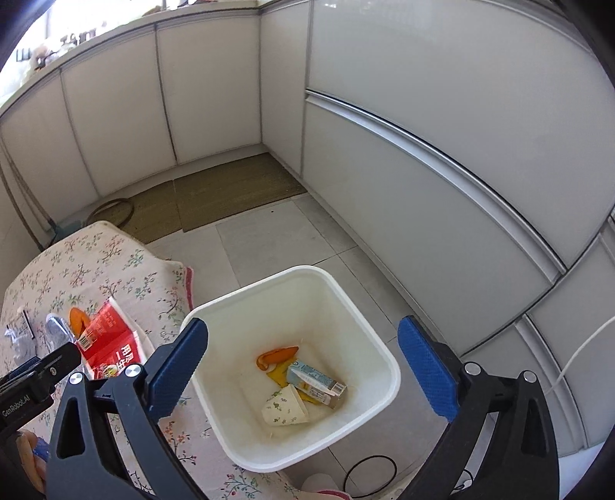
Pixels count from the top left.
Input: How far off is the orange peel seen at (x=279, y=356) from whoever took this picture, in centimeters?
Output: 48 cm
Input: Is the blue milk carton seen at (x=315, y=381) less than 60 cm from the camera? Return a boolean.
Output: True
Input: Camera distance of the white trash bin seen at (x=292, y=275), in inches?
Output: 13 in
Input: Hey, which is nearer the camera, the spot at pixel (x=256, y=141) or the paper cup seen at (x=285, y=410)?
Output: The paper cup seen at (x=285, y=410)
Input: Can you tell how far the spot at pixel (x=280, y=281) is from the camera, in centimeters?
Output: 33 cm
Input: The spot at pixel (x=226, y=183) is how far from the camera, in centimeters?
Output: 93 cm
